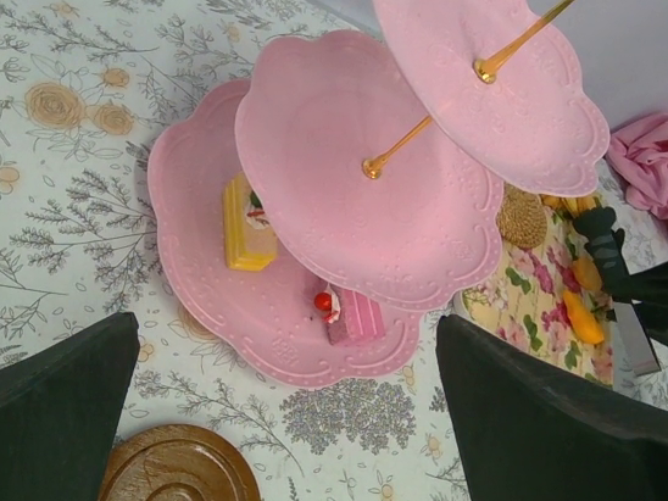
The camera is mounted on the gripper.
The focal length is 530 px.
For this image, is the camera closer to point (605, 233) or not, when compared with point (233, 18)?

no

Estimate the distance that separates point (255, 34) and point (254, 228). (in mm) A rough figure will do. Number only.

232

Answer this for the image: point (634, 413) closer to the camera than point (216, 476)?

yes

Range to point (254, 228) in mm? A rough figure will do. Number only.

365

